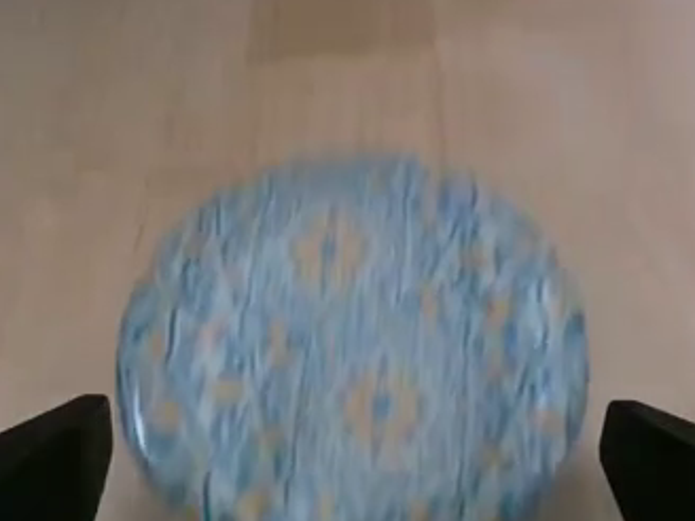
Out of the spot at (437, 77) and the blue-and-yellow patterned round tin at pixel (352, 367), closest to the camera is the blue-and-yellow patterned round tin at pixel (352, 367).
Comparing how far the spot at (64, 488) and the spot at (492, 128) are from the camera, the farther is the spot at (492, 128).
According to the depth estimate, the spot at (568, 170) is 15.2cm from the camera.
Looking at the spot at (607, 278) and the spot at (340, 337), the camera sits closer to the spot at (340, 337).
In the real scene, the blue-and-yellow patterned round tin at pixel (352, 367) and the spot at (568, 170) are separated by 8.3cm, point to point.
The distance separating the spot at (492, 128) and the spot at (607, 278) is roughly 4.4cm.
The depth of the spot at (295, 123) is 16.3cm.
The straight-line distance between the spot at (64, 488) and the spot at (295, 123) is 10.2cm.
